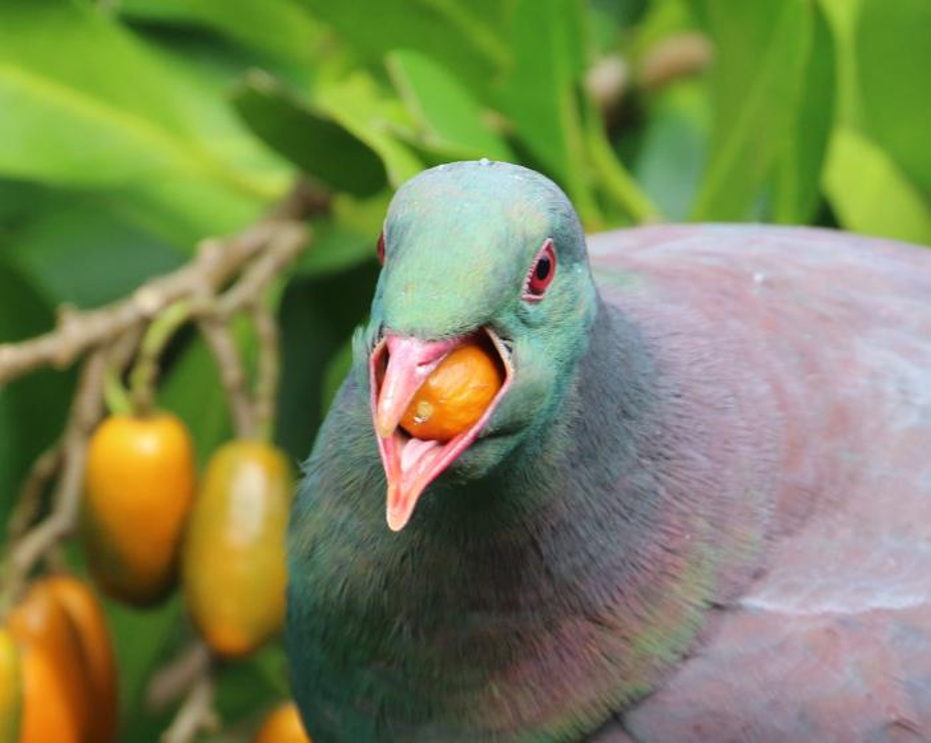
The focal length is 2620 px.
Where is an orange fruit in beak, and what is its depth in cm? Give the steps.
Location: (454, 395)
Edges: (414, 436), (492, 351)
Span in pixels = sqrt((492 - 414)^2 + (436 - 351)^2) = 115 px
Real span ≈ 1.6 cm
Distance from the camera = focal length * real span / span in pixels = 2620 * 1.6 / 115 = 36.5 cm
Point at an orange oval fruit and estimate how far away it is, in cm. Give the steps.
Location: (238, 546)
Edges: (228, 655), (249, 443)
Span in pixels = sqrt((249 - 228)^2 + (655 - 443)^2) = 213 px
Real span ≈ 3.9 cm
Distance from the camera = focal length * real span / span in pixels = 2620 * 3.9 / 213 = 48.0 cm
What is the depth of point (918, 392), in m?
0.427
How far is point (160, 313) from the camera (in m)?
0.500
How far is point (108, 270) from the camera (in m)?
0.598
